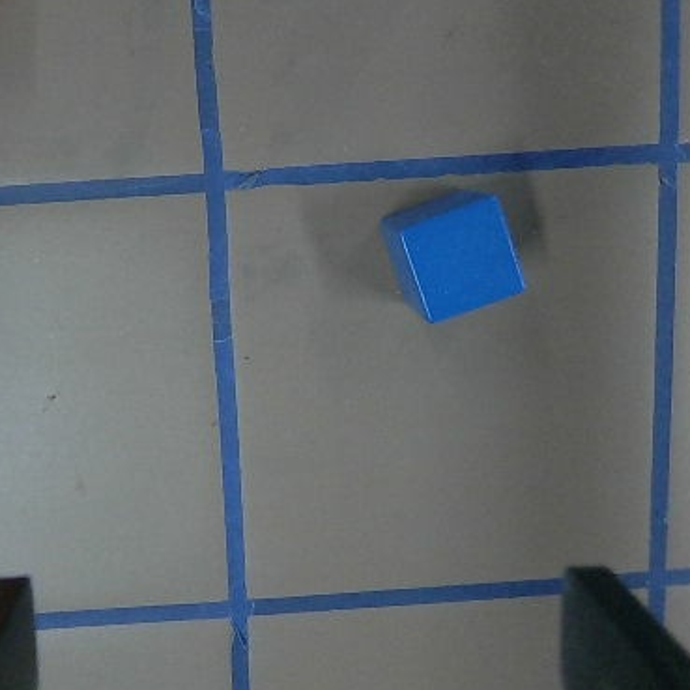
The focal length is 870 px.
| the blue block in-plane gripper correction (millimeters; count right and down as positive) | [91, -45] |
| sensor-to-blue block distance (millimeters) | 405 |
